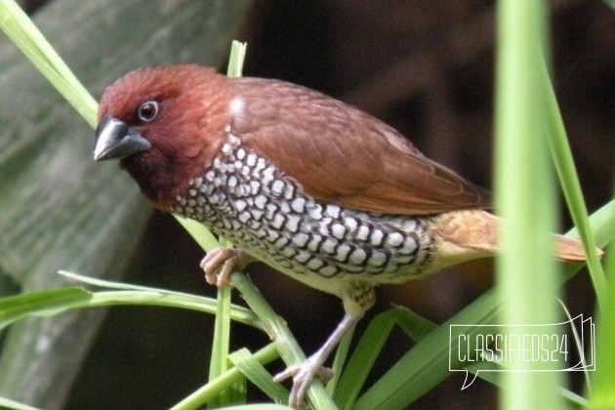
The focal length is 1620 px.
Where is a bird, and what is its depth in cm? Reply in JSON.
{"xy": [297, 185], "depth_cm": 31.9}
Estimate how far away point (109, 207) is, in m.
0.415
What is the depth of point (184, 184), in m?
0.317
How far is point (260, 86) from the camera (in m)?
0.330
